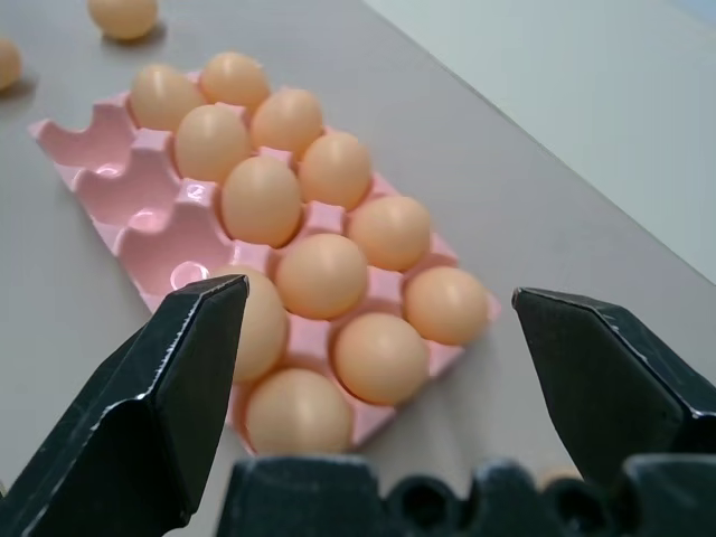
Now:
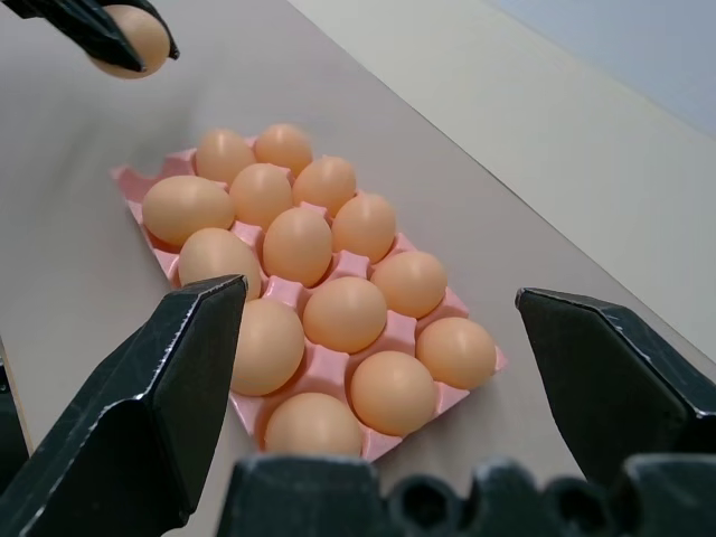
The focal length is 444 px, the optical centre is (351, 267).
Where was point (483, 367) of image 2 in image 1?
[475, 320]
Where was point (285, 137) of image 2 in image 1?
[235, 67]
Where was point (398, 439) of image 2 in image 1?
[390, 408]
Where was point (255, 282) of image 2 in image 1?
[217, 249]
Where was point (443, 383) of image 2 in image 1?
[434, 341]
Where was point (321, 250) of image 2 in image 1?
[289, 205]
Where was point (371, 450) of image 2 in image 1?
[362, 424]
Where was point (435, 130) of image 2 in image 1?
[405, 46]
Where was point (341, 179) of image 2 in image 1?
[305, 116]
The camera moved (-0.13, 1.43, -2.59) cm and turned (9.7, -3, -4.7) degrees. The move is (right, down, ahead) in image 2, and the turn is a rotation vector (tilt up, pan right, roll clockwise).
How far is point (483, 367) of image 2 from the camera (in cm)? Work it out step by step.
In image 1: (475, 320)
Lens distortion: small
Corrected for the turn = (475, 320) rotated by (-9.7, 3, 4.7) degrees = (497, 412)
Parallax in y = 412 − 367 = 45 px
Pixels from centre = 412 − 267 = 145 px
Depth = (focal length × move down − pixels from centre × move ahead) / parallax = (444 × 1.43 − 145 × (-2.59)) / 45 = (634.92 − (-375.55)) / 45 = 1010.47 / 45 = 22.5 cm
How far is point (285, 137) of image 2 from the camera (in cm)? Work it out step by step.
In image 1: (235, 67)
Lens distortion: small
Corrected for the turn = (235, 67) rotated by (-9.7, 3, 4.7) degrees = (278, 146)
Parallax in y = 146 − 137 = 9 px, too small to triangulate
Depth ≈ 31.7 cm
